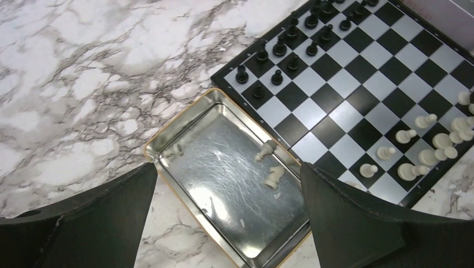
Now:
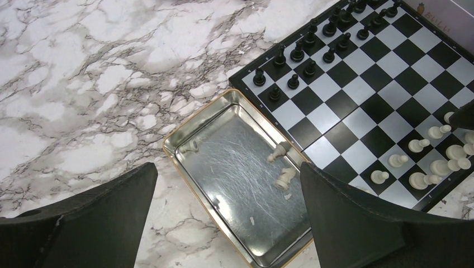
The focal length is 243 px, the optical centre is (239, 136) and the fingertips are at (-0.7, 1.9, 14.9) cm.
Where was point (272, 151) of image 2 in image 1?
[259, 150]
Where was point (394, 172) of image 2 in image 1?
[383, 164]
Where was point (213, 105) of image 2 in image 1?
[196, 106]
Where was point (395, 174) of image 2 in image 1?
[384, 166]
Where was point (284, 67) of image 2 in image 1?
[267, 63]
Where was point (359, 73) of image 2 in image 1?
[343, 66]
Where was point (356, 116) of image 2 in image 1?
[343, 109]
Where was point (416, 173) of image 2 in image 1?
[404, 164]
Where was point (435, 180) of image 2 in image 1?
[423, 171]
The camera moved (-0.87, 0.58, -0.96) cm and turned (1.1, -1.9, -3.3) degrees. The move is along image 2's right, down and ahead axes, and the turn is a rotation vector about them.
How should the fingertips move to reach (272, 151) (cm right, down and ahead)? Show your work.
Match in image 1: (259, 150)
Lens distortion: small
Corrected for the turn = (259, 150) rotated by (-1.1, 1.9, 3.3) degrees = (266, 156)
Disparity in x = 266 - 272 = -6 px, too small to triangulate
Depth: about 31.8 cm
Right of the camera = (x - centre x) * depth / focal length = (272 - 239) * 31.8 / 243 = 4.3 cm
Down from the camera = (y - centre y) * depth / focal length = (151 - 136) * 31.8 / 243 = 2.0 cm
Offset = (right, down, depth) - fingertips = (4.3, 2.0, 31.8) - (-0.7, 1.9, 14.9) = (5.0, 0.1, 16.9) cm
Between the fingers? no
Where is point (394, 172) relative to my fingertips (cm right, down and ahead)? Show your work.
Match in image 1: (383, 164)
Lens distortion: small
Corrected for the turn = (383, 164) rotated by (-1.1, 1.9, 3.3) degrees = (392, 178)
Disparity in y = 178 - 172 = 6 px, too small to triangulate
Depth: about 28.8 cm
Right of the camera: about 18.7 cm
Down from the camera: about 4.3 cm
Offset = (right, down, depth) - fingertips = (18.7, 4.3, 28.8) - (-0.7, 1.9, 14.9) = (19.4, 2.4, 13.9) cm
Between the fingers? no
